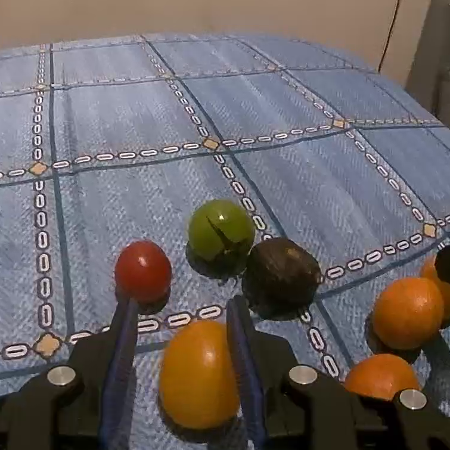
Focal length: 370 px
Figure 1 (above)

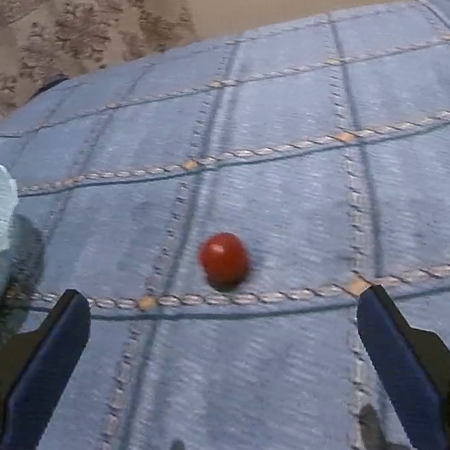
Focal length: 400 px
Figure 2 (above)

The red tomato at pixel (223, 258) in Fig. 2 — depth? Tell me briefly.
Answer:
Close to 22.5 cm.
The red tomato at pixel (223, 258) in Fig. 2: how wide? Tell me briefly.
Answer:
2.9 cm or so.
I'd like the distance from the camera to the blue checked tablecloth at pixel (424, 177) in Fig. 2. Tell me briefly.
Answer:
Looks like 24.0 cm.
